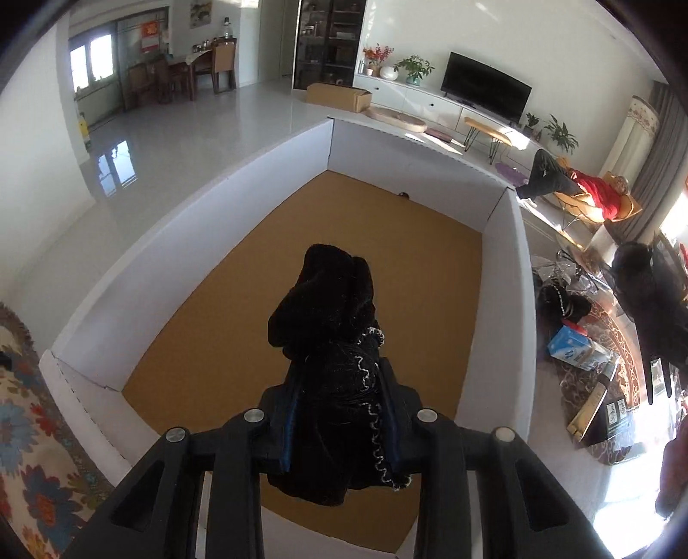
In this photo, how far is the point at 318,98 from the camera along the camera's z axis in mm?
2079

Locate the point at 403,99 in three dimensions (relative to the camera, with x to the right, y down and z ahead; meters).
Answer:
(0.631, -1.893, 1.968)

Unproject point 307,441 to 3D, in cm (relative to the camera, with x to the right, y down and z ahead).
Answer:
(-1.1, 5.1, 8.3)

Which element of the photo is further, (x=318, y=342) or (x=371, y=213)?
(x=371, y=213)

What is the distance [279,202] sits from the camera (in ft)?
1.12

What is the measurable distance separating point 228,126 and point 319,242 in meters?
2.23

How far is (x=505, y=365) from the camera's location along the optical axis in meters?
0.17

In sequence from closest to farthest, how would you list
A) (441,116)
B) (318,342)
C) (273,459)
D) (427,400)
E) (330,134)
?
(273,459) < (318,342) < (427,400) < (330,134) < (441,116)

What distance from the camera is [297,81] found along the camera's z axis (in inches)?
88.74

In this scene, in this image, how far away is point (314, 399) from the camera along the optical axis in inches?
3.57

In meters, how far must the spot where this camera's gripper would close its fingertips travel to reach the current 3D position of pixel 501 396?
0.12

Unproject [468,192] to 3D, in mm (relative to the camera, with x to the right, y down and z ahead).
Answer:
(195, -156, 338)

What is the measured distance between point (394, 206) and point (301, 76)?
301.4 cm

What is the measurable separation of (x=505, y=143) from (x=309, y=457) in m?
2.77

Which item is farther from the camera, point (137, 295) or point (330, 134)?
point (330, 134)

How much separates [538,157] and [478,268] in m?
1.94

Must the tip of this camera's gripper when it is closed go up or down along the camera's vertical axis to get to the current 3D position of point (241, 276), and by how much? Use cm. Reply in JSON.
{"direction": "up", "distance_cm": 5.6}

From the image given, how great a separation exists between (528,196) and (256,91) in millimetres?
3239

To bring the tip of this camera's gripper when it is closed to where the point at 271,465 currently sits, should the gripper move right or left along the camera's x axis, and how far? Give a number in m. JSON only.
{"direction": "left", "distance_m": 0.018}

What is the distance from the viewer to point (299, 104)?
2164 millimetres

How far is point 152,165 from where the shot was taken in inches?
55.17

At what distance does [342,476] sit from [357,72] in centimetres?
305.0

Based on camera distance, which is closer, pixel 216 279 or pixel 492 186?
pixel 216 279

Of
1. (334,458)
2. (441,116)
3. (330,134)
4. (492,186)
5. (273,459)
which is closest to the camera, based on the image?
(273,459)

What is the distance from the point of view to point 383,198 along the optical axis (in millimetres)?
384

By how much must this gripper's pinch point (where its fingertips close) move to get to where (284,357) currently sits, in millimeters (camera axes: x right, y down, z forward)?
(-47, 19, 94)

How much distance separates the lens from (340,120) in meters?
0.34
